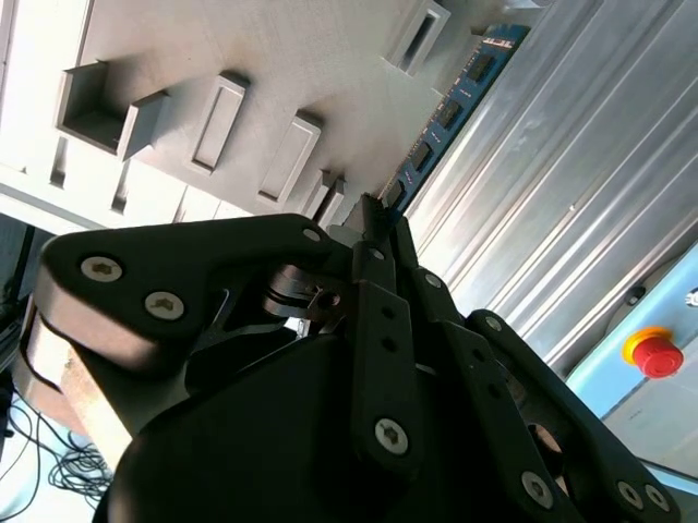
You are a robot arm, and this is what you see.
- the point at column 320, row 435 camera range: 0.07 m
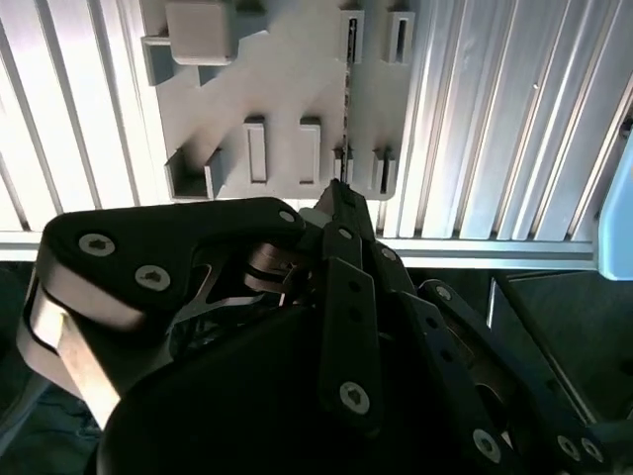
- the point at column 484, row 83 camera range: 0.32 m
